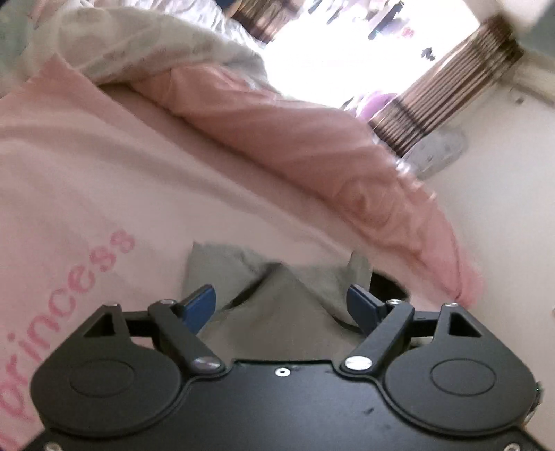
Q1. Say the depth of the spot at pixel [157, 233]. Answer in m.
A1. Around 0.240 m.

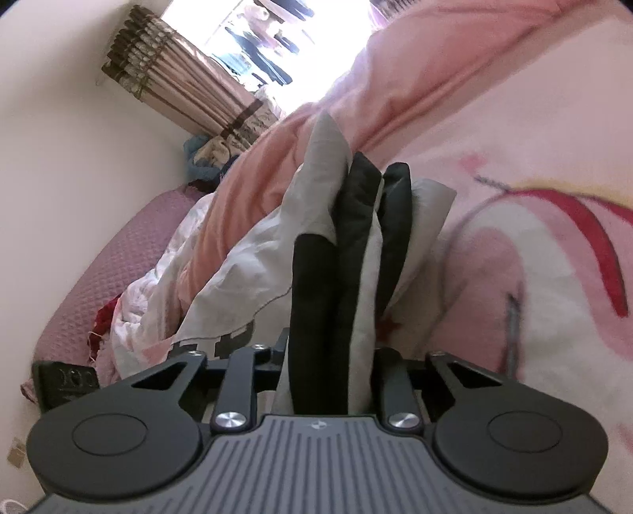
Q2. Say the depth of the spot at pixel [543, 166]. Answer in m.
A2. Around 0.162 m.

